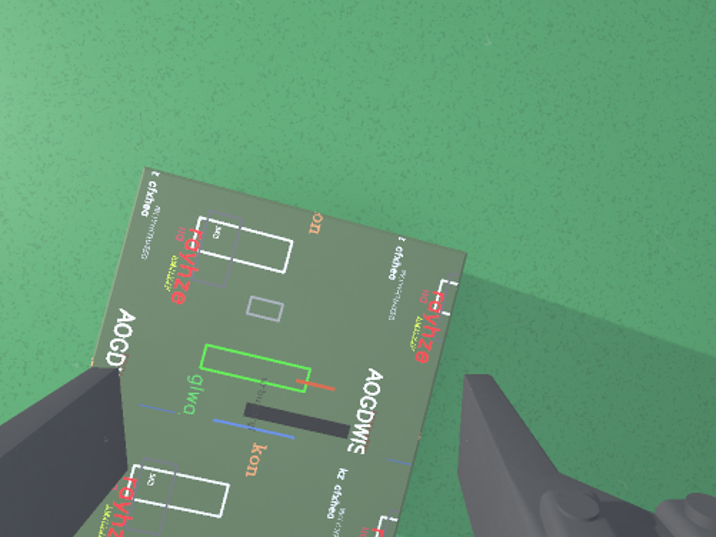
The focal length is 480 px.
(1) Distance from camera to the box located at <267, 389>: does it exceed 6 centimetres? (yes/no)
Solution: Yes.
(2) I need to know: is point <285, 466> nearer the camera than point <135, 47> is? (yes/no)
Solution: Yes.
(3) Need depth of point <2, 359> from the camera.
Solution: 20.4 centimetres.
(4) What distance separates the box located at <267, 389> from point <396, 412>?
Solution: 3.5 centimetres.
